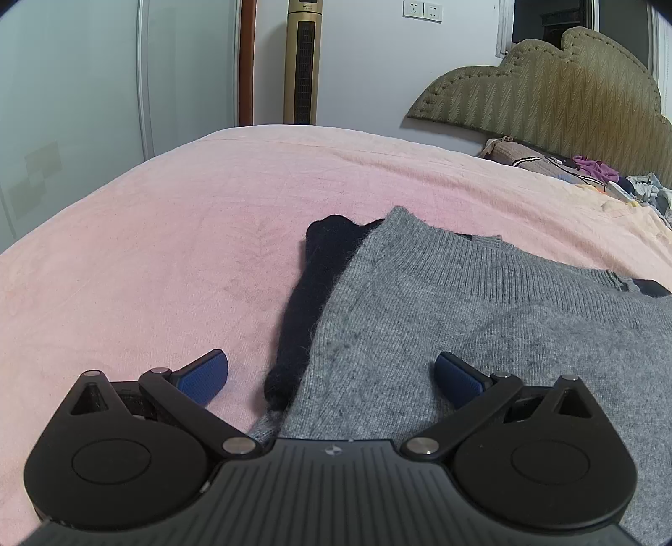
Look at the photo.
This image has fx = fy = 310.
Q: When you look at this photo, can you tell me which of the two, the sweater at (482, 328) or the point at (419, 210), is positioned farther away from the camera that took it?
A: the point at (419, 210)
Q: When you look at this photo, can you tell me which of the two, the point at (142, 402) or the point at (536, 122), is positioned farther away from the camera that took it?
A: the point at (536, 122)
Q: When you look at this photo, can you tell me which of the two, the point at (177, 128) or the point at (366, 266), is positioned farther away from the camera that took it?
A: the point at (177, 128)
